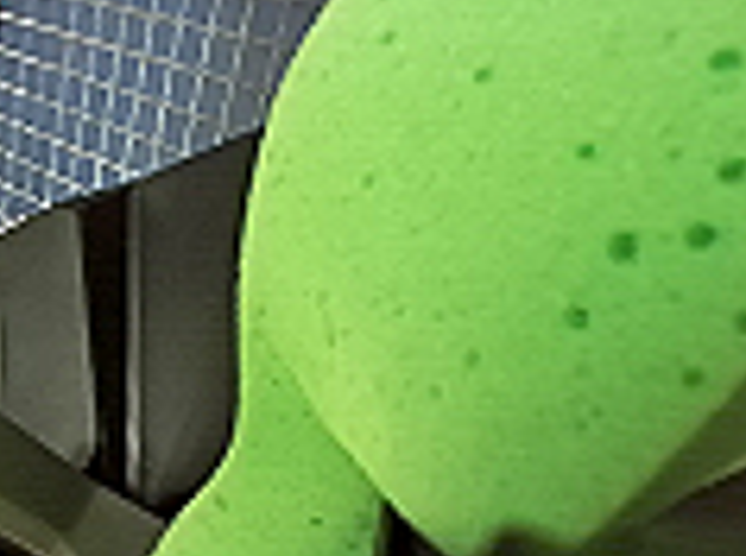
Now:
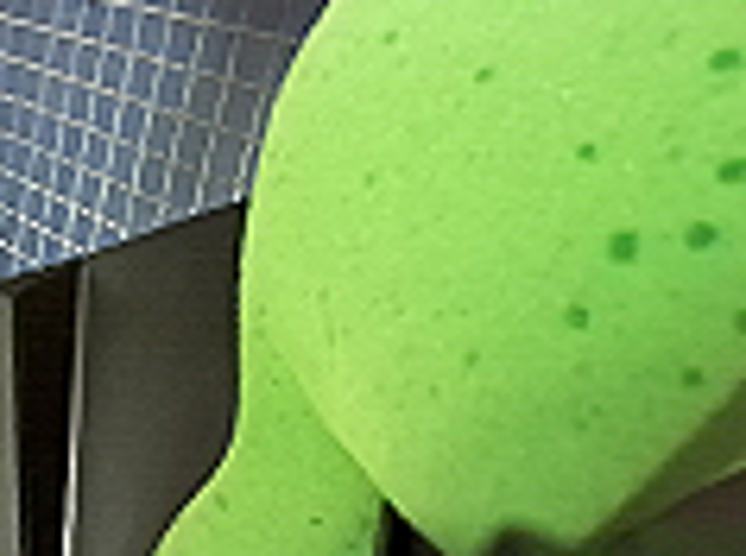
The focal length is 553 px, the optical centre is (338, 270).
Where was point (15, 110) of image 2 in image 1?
[42, 73]
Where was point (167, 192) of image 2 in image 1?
[188, 143]
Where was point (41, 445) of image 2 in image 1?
[105, 336]
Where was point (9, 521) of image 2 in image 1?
[83, 395]
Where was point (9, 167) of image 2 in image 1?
[37, 127]
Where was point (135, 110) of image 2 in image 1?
[157, 69]
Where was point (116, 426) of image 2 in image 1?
[168, 317]
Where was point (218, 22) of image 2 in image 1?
out of view
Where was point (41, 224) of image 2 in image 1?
[69, 178]
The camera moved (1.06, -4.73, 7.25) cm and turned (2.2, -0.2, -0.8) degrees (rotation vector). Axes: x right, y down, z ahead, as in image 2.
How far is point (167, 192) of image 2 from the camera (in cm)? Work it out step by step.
Same point in image 1: (188, 143)
Lens distortion: small
Without the rotation = (188, 143) rotated by (-2.2, 0.2, 0.8) degrees = (193, 163)
Disparity in y = 163 − 192 = -29 px
Pixels from centre = 163 − 270 = -107 px
Depth = (focal length × move down − pixels from centre × move ahead) ÷ disparity = (553 × (-4.73) − (-107) × 7.25) ÷ (-29) = (-2615.69 − (-775.75)) ÷ (-29) = -1839.94 ÷ (-29) = 63.4 cm
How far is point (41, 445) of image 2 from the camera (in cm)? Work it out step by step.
Same point in image 1: (105, 336)
Lens distortion: small
Without the rotation = (105, 336) rotated by (-2.2, 0.2, 0.8) degrees = (105, 354)
Disparity in y = 354 − 445 = -91 px
Pixels from centre = 354 − 270 = 84 px
Depth = (focal length × move down − pixels from centre × move ahead) ÷ disparity = (553 × (-4.73) − 84 × 7.25) ÷ (-91) = (-2615.69 − 609) ÷ (-91) = -3224.69 ÷ (-91) = 35.4 cm
